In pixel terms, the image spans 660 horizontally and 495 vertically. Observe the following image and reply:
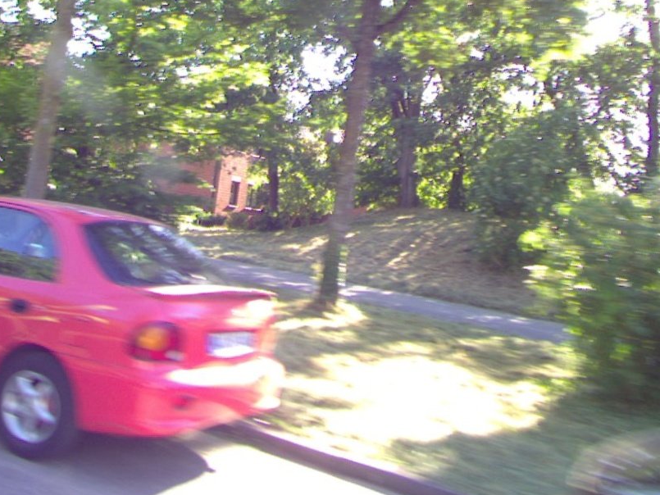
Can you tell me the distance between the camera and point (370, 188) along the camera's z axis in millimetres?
32617

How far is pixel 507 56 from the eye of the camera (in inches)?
1003

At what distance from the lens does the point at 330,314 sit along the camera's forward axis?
36.5ft

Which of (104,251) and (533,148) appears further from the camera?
(533,148)

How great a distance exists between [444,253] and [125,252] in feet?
54.9

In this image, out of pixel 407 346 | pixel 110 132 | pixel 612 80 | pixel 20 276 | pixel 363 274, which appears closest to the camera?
pixel 20 276

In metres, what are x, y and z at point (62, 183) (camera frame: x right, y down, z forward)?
(-3.93, -0.90, 11.57)

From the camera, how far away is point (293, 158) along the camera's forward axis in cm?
2759

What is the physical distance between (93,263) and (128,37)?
9477 mm

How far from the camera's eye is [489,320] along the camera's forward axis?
51.9ft

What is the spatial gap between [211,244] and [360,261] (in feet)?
15.0

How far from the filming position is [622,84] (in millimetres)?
22507

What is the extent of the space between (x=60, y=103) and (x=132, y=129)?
4.48m

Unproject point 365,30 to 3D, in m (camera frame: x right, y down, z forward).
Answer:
(0.49, -2.91, 11.15)

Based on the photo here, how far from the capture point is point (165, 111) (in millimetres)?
12768

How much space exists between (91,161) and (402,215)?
18181 mm

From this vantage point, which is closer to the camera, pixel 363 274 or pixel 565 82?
pixel 363 274

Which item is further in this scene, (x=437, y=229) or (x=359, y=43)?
(x=437, y=229)

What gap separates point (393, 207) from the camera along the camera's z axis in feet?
105

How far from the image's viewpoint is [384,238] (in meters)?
23.3

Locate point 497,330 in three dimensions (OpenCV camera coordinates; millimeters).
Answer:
(2722, 1297, 13749)

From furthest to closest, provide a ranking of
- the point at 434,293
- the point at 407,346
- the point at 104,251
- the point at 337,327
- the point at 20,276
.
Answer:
the point at 434,293 → the point at 337,327 → the point at 407,346 → the point at 20,276 → the point at 104,251

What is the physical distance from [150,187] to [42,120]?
3.01m
